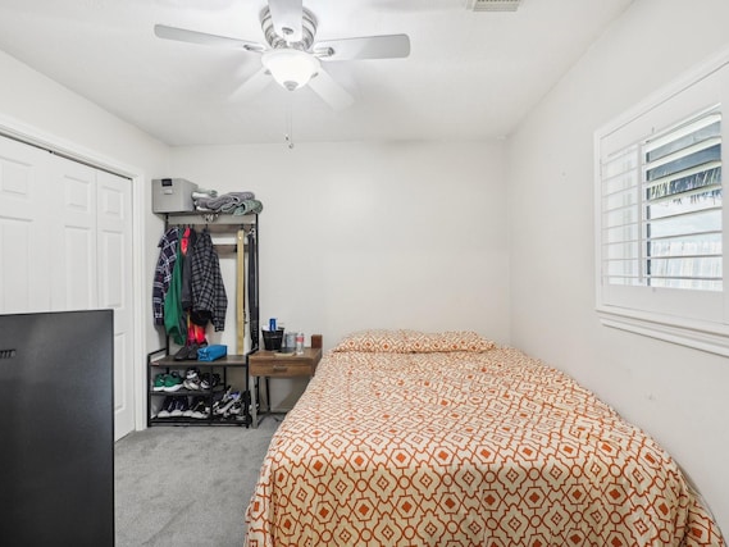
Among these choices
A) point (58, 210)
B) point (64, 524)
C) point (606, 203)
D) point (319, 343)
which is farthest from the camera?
point (319, 343)

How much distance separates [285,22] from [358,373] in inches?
74.1

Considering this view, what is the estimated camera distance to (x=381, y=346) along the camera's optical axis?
9.55 ft

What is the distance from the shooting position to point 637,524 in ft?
4.17

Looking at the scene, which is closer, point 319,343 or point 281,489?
point 281,489

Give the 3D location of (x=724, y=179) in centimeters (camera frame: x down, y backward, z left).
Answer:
(-30, -120, -115)

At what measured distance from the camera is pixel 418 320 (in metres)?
3.35

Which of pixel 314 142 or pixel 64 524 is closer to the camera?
pixel 64 524

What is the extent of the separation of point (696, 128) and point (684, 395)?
3.21 feet

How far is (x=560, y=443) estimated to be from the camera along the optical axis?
1397mm

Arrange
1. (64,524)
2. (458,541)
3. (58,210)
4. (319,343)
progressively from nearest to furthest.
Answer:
(64,524), (458,541), (58,210), (319,343)

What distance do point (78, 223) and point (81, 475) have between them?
2.57 metres

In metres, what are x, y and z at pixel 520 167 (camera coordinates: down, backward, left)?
(-0.85, -2.99, -1.25)

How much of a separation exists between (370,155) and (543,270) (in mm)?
1765

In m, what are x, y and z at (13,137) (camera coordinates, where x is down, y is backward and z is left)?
(-0.75, -2.07, 1.95)

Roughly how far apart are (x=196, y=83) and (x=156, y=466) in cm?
244

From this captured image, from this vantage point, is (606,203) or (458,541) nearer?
(458,541)

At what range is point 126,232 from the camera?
2936 millimetres

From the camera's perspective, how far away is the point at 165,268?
315 centimetres

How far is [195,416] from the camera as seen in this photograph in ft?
10.1

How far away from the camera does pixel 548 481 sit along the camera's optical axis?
1.33 meters

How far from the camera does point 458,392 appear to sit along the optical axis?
199 centimetres

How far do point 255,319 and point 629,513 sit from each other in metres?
2.76
